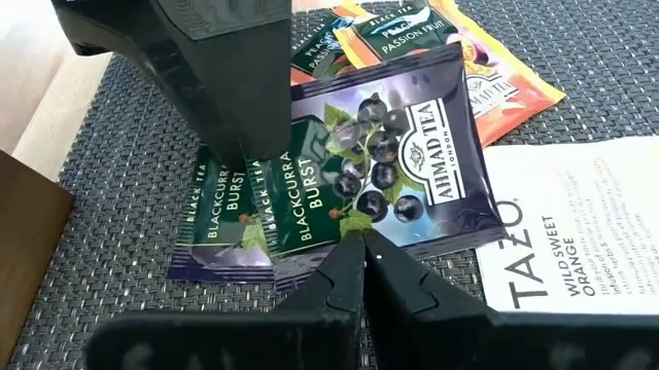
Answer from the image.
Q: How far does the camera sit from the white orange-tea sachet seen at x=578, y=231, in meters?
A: Close to 0.098 m.
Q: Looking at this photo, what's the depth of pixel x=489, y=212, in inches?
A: 4.1 in or so.
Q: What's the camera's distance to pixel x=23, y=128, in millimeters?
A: Roughly 145 mm.
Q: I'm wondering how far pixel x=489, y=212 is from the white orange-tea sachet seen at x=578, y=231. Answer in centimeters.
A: Approximately 2.5 cm.
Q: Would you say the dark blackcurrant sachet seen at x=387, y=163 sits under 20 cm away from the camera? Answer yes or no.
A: Yes
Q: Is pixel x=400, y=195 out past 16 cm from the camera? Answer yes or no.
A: No
